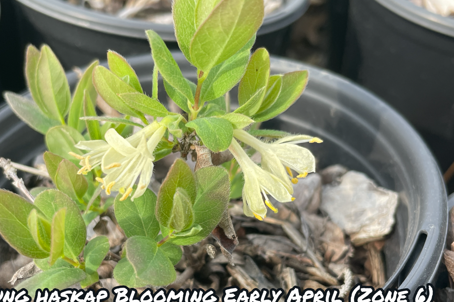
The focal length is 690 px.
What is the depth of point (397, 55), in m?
0.372
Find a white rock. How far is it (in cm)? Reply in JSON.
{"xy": [359, 207], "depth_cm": 29.4}
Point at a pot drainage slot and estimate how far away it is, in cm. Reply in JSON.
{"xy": [403, 271], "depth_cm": 23.9}
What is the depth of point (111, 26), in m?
0.337
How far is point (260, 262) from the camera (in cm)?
28.0
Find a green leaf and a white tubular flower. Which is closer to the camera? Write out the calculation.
Green leaf: pixel (227, 27), depth ≈ 19.1 cm
White tubular flower: pixel (283, 156), depth ≈ 21.7 cm
Comparison: 19.1 < 21.7
Closer: green leaf
